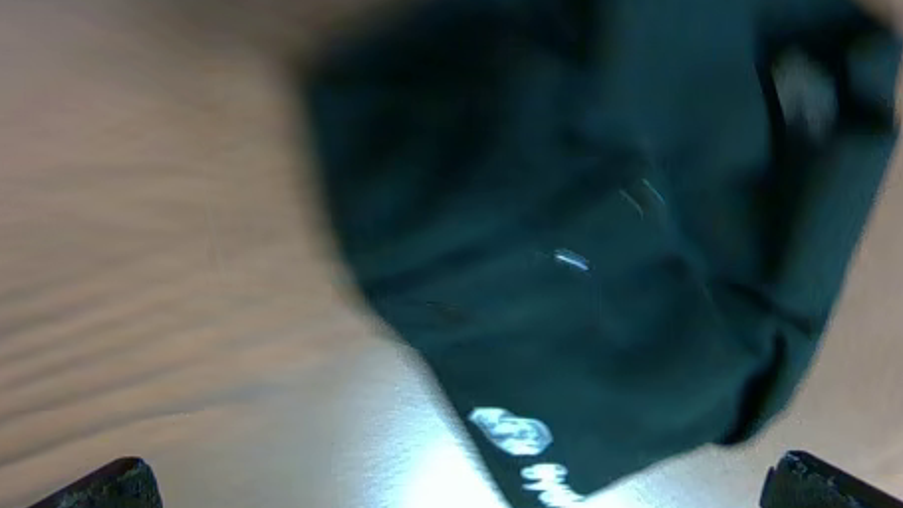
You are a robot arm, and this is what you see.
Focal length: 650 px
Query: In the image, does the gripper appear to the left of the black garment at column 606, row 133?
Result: yes
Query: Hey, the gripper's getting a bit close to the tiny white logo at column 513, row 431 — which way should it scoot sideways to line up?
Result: right
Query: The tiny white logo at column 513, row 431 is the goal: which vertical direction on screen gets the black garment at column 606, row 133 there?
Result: down
